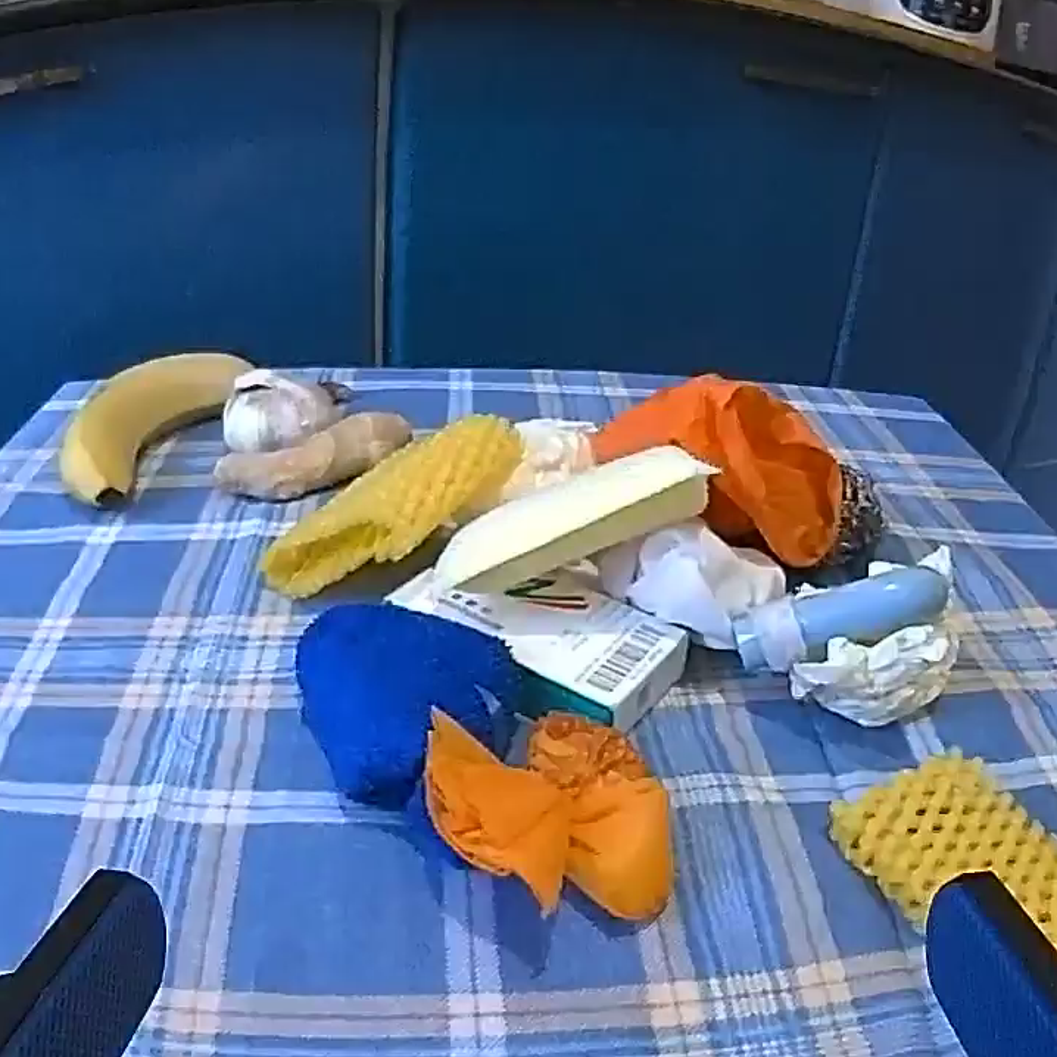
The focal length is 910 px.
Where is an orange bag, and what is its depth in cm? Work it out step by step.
Position in the image: (775, 483)
Edges: (643, 401), (837, 519)
Size in pixels = √((837 - 643)² + (519 - 401)²) = 227 px
Real size ≈ 8.3 cm
Depth = focal length × real size / size in pixels = 910 × 8.3 / 227 = 33.3 cm
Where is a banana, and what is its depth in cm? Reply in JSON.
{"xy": [177, 390], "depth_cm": 42.7}
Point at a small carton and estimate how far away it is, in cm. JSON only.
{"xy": [594, 655], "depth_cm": 28.2}
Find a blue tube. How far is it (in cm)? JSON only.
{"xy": [775, 636], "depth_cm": 27.7}
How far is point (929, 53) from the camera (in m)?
0.68
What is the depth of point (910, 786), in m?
0.24
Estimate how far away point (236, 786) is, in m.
0.25
